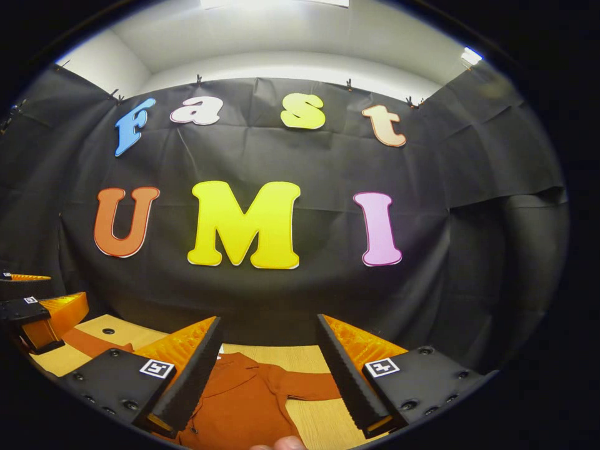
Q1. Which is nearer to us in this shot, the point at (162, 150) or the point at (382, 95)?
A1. point at (162, 150)

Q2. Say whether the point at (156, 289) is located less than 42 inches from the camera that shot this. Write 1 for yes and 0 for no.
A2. 1

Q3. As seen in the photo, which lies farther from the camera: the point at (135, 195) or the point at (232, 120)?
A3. point at (232, 120)

